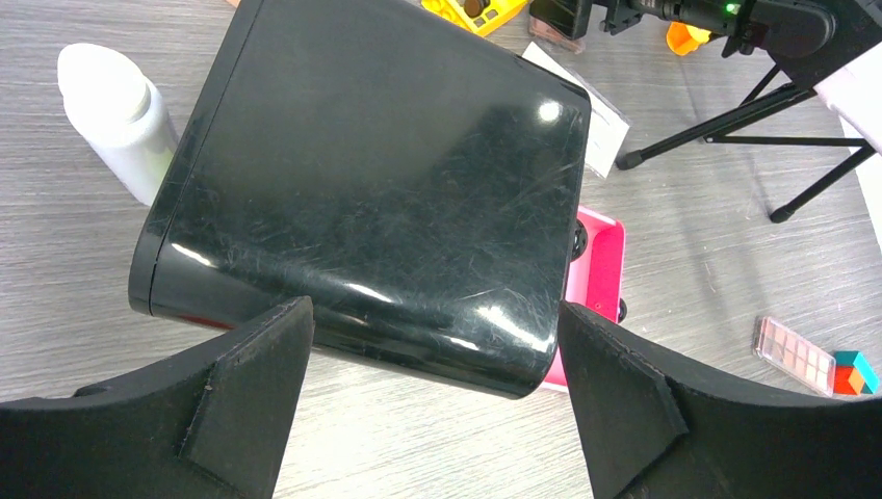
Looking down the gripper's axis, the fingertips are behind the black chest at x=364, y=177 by 7.3 centimeters.
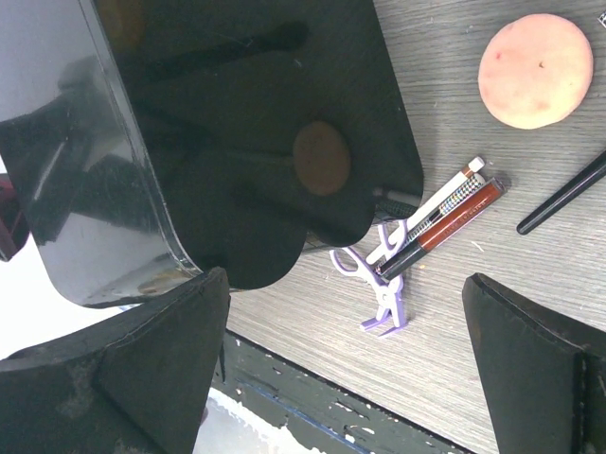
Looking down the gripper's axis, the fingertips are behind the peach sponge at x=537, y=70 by 12.3 centimeters.
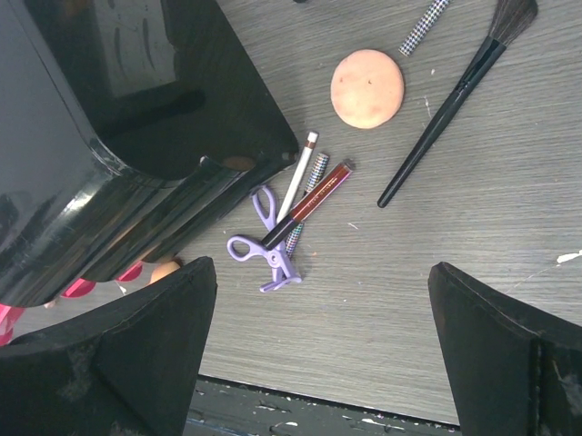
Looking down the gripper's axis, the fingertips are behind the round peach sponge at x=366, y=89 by 18.9 centimeters.
